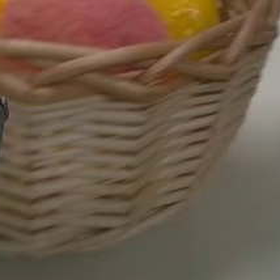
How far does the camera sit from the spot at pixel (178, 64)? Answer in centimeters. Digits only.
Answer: 15.4
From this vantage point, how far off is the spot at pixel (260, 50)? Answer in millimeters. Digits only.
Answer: 189
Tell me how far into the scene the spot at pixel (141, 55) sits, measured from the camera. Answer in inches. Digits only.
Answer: 5.8
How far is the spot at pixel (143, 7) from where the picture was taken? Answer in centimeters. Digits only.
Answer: 20.1
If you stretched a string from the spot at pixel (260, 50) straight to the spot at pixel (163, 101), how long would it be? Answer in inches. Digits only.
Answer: 2.0
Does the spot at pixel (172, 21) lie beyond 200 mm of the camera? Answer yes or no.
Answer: yes
